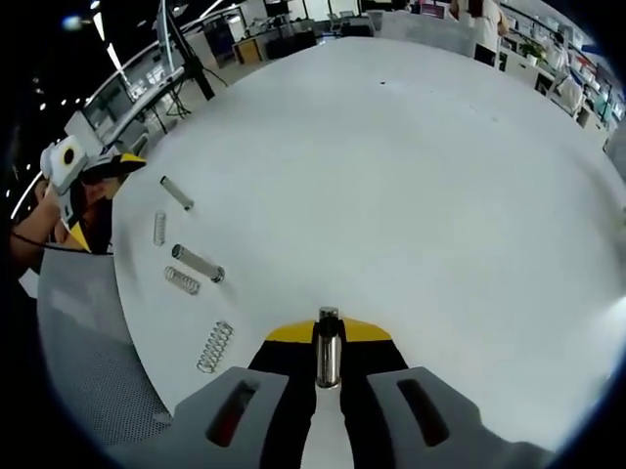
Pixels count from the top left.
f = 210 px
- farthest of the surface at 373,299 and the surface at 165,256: surface at 165,256
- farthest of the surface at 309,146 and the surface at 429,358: surface at 309,146
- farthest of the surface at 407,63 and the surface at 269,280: surface at 407,63
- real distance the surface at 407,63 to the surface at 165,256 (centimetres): 65.8
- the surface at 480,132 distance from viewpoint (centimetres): 20.9
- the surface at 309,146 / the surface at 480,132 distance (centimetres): 25.1
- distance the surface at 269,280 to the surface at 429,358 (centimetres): 14.0
